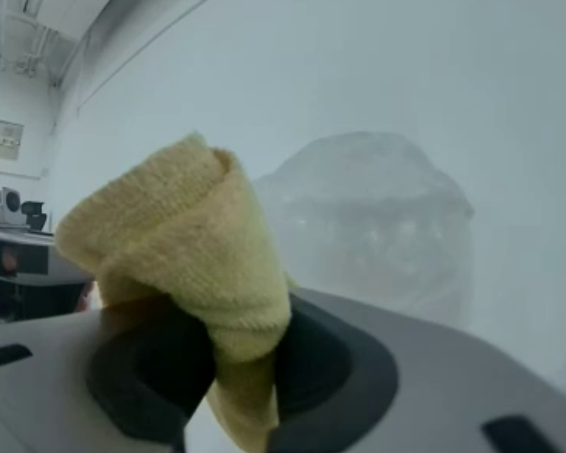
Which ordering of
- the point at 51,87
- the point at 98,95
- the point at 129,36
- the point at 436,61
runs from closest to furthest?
the point at 436,61 < the point at 129,36 < the point at 98,95 < the point at 51,87

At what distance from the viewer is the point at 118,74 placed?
0.974 m

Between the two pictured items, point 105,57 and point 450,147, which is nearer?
point 450,147

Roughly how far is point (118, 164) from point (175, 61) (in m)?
0.572

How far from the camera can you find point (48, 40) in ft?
4.121

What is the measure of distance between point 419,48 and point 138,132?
3.310 ft

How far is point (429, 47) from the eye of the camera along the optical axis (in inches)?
12.69

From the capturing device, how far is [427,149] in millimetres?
353

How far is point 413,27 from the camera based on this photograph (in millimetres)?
327

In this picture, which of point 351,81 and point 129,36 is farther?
point 129,36

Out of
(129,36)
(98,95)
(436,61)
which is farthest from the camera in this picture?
(98,95)

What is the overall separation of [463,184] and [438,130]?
97 mm

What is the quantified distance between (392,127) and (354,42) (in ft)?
0.679

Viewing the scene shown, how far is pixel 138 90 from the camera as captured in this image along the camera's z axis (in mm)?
833

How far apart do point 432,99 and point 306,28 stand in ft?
1.105

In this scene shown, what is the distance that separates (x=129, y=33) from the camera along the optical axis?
0.931 m

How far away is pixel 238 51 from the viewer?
535mm

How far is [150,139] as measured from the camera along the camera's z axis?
76.6cm

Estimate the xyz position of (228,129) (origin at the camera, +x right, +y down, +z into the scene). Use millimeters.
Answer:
(-142, -254, 565)

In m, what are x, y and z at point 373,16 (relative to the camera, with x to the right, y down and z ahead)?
(0.210, -0.423, 0.359)

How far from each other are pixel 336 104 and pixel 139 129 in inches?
32.73

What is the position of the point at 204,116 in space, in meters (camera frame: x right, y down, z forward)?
(-0.227, -0.318, 0.609)
